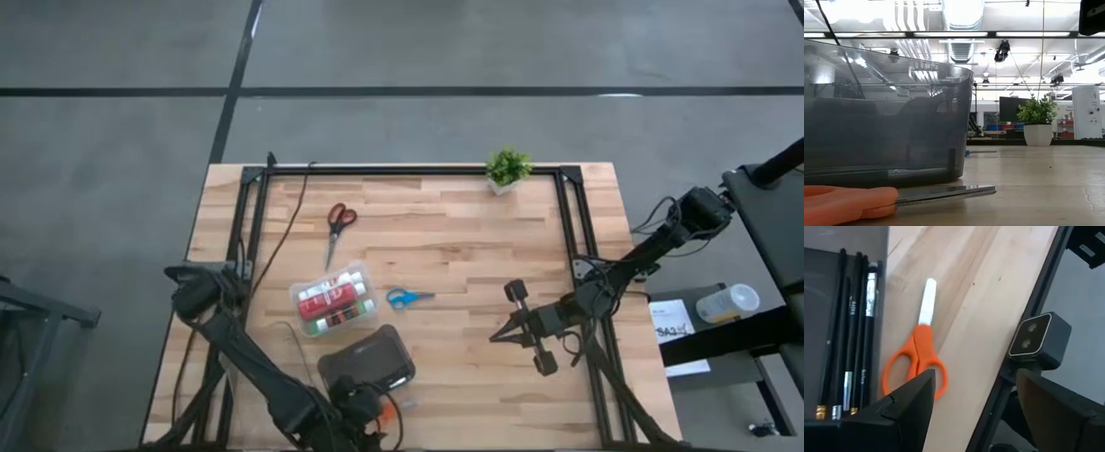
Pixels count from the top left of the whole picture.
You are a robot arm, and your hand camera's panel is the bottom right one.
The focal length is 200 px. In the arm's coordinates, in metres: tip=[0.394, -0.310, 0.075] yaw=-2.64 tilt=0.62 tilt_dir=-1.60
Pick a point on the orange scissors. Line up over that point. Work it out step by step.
Orange scissors: pixel (915, 360)
Where the gripper would land: (939, 376)
Offset right in the picture ≈ -0.023 m
Offset up in the picture ≈ 0.014 m
Picture right, in the arm's axes = (cos(yaw), sin(yaw)) = (cos(-2.64), sin(-2.64)) = (-0.877, -0.481)
Picture up, in the arm's axes = (-sin(yaw), cos(yaw)) = (0.481, -0.877)
Move = offset right × picture right + offset up × picture up = -0.023 × (-0.877, -0.481) + 0.014 × (0.481, -0.877) = (0.027, -0.001) m
Target = tip + move = (0.394, -0.310) + (0.027, -0.001) = (0.421, -0.311) m
Length of the move = √(0.027² + (-0.001)²) = 0.027 m
Lined up already (within 0.02 m)? 0.027 ≥ 0.02, so no
